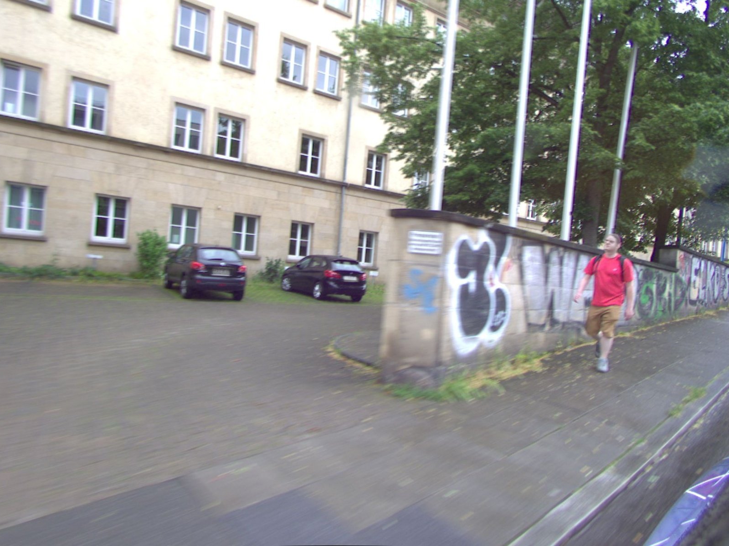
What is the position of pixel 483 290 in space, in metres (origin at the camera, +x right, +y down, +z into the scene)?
(1.39, 0.20, 5.42)

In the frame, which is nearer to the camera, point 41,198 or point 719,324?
point 719,324

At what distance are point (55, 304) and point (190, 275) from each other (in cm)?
363

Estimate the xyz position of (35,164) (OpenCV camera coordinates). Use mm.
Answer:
(-11284, -3573, 14823)

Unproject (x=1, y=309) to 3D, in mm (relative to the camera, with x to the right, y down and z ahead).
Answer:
(-6884, 661, 8181)

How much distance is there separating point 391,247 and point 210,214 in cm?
1485

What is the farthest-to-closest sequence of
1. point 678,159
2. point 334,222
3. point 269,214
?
point 334,222 > point 269,214 > point 678,159

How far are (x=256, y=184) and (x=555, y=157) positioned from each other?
12.2 metres

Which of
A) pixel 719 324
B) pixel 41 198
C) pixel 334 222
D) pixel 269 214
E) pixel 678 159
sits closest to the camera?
pixel 678 159

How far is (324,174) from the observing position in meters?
21.0

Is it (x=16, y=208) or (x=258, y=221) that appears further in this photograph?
(x=258, y=221)

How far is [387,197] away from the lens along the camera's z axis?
75.4 feet

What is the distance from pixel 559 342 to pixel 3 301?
10761 mm

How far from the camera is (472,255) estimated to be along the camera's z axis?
17.2 ft

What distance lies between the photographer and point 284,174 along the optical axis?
1979cm

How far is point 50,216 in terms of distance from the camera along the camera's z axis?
15.1 metres

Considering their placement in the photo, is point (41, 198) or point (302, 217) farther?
point (302, 217)

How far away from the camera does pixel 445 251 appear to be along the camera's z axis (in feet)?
16.3

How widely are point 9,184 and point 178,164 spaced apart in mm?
5586

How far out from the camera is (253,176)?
19100mm

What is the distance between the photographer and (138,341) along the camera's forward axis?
6.55 m

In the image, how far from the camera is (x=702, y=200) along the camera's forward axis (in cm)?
1498

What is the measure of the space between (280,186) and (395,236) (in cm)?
1560
